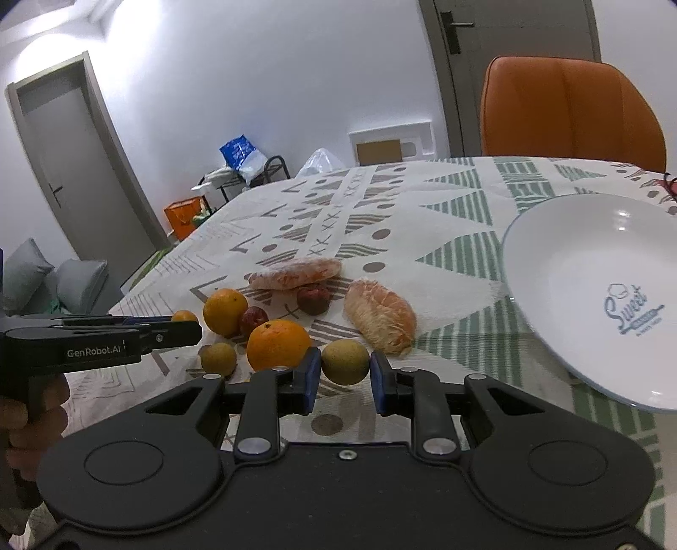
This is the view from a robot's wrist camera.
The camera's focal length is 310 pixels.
Q1. How far away does pixel 394,365 sit from the point where this was shot? Round it.
A1. Roughly 19 cm

Q2. How far away does pixel 273,67 sit from the point where this was shot? Round it.
A2. Roughly 147 cm

Q3. How far away does pixel 480,249 sit from the point where this was shot? Round it.
A3. Roughly 24 cm

Q4. How far away does pixel 130,216 sit from the point where this was shot? Round it.
A4. Roughly 223 cm

Q5. How far away does pixel 519,338 sit from the point where this was shot? Round it.
A5. Roughly 17 cm

Q6. How far away does pixel 139,337 sit from the point where this was shot? Round it.
A6. Roughly 15 cm

Q7. Guess how far pixel 315,176 is from the lens. Round it.
A7. Roughly 51 cm

Q8. I want to know how far pixel 130,216 is from pixel 273,67. Round it.
A8. Roughly 178 cm

